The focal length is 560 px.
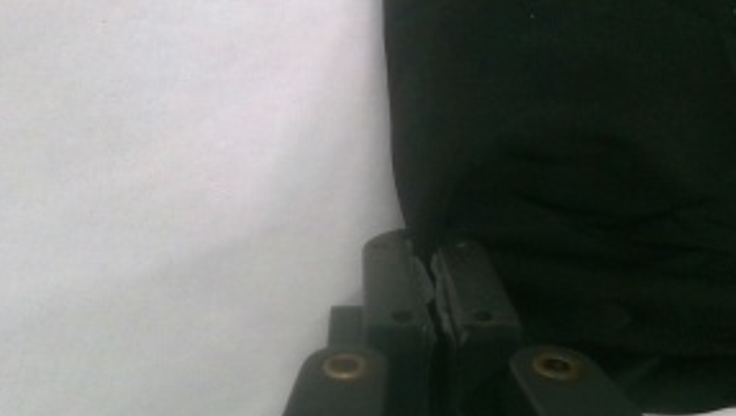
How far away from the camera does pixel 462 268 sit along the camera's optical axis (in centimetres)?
9.4

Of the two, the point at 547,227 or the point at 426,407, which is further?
the point at 547,227

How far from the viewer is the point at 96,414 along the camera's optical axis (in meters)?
0.100

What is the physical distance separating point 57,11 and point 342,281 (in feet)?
0.281

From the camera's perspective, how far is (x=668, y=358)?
13.9 centimetres

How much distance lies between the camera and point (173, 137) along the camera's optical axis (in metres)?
0.122

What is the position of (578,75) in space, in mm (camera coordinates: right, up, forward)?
(59, 37, 159)

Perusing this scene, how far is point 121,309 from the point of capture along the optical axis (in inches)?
4.23

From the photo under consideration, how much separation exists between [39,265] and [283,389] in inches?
2.08

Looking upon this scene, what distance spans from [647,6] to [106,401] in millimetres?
191

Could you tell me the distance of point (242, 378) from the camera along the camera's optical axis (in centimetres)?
11.0

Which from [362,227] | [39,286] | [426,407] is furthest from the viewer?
[362,227]

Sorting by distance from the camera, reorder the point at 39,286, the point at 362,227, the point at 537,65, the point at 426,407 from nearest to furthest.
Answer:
the point at 426,407 → the point at 39,286 → the point at 362,227 → the point at 537,65

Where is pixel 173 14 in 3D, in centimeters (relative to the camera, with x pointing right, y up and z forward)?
(-4.5, 4.5, 13.1)

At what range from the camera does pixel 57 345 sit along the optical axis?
0.335 feet

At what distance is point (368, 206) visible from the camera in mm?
127

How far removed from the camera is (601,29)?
0.562ft

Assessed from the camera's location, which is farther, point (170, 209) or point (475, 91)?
point (475, 91)

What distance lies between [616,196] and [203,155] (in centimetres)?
10.6

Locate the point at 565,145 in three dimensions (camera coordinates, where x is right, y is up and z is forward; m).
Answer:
(0.051, 0.016, 0.145)

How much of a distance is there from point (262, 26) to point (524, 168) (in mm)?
72

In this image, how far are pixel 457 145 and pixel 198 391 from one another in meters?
0.075
